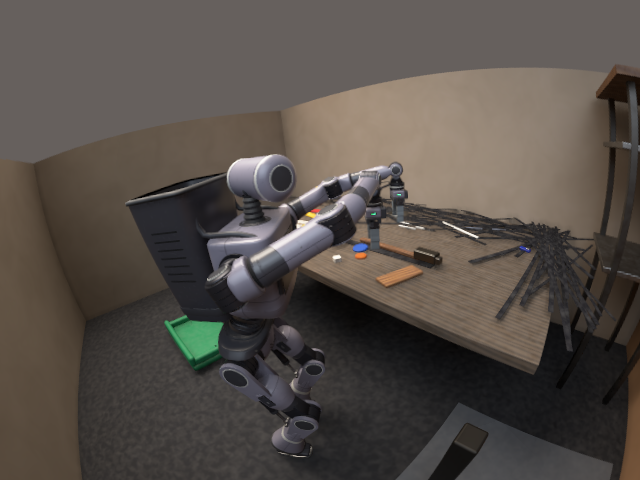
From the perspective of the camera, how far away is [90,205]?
2.156m

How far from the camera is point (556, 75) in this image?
3.411 ft

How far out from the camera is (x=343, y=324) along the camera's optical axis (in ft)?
6.877

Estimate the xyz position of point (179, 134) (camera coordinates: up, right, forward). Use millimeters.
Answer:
(1249, -1663, 2680)

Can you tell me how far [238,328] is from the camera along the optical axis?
85.8cm

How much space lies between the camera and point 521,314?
0.785 metres

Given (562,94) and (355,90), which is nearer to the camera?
(562,94)

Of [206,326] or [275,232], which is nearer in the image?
[275,232]

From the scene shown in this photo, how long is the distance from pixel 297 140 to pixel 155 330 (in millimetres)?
2869

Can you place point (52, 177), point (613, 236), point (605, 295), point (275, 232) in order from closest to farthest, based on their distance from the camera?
point (275, 232) → point (605, 295) → point (613, 236) → point (52, 177)

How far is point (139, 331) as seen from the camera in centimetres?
212.8

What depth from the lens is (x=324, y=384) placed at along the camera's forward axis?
1534 mm

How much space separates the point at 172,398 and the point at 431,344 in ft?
6.186

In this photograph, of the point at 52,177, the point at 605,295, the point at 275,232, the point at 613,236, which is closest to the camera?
the point at 275,232

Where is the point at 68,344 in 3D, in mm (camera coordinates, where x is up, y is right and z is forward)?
(-960, -2311, 1528)

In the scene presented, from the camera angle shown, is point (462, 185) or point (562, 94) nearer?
point (562, 94)

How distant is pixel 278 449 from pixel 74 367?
79.87 inches

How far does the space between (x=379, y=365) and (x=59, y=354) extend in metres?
2.556

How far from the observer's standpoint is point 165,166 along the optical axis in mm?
2667

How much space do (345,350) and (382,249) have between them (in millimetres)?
829

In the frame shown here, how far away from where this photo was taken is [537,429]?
84.6 centimetres

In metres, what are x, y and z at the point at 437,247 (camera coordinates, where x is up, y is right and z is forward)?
(-0.043, 0.680, 1.440)

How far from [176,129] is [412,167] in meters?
2.643
